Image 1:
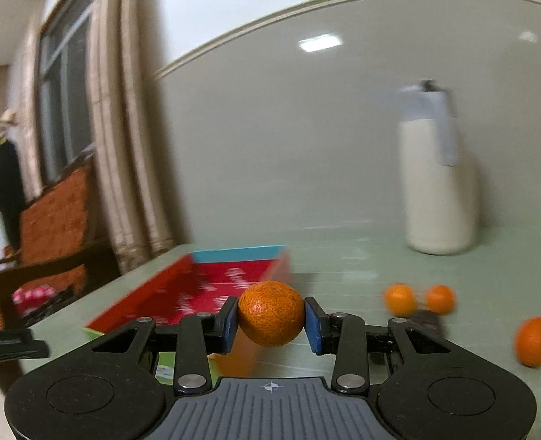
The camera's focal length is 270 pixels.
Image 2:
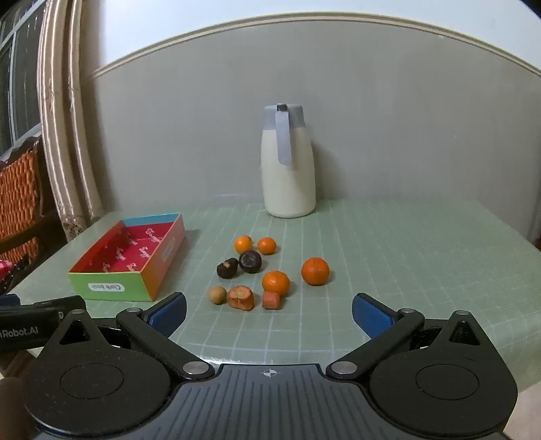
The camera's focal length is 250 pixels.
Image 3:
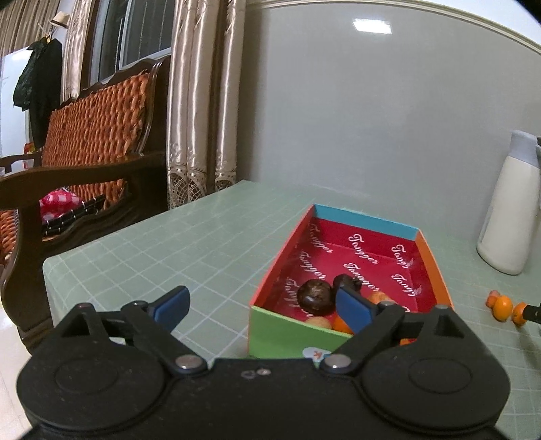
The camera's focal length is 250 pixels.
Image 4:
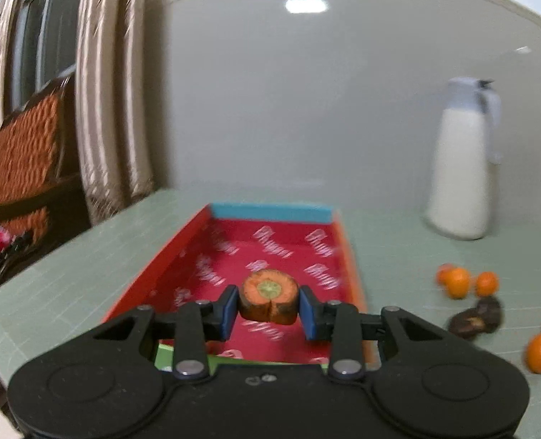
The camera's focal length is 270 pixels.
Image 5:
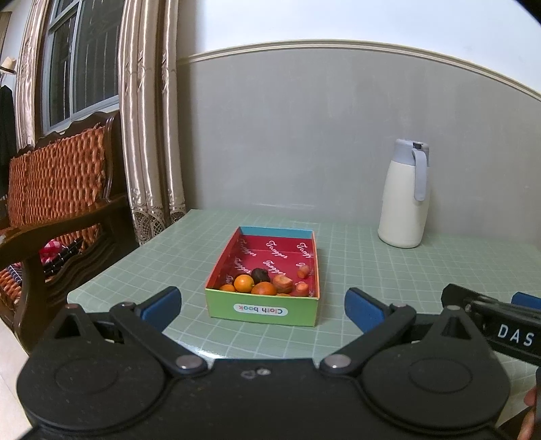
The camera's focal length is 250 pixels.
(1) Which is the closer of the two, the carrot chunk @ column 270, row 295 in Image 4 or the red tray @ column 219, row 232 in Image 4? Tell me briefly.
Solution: The carrot chunk is in front.
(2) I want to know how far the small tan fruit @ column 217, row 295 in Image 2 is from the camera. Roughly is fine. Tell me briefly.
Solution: 0.35 meters or so.
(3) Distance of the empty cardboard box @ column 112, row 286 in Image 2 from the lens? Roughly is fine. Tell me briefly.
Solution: 0.35 meters or so.
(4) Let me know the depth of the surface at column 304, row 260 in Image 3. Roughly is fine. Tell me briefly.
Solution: Close to 0.33 meters.
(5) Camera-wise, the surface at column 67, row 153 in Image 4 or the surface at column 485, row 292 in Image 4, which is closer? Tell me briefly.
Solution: Should be the surface at column 485, row 292 in Image 4.
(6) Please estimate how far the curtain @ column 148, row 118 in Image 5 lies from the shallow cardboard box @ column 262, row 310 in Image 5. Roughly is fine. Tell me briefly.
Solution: ~0.69 meters
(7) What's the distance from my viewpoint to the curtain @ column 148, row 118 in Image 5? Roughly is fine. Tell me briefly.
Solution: About 0.69 meters.
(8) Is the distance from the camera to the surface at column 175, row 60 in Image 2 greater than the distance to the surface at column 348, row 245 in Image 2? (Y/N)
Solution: Y.
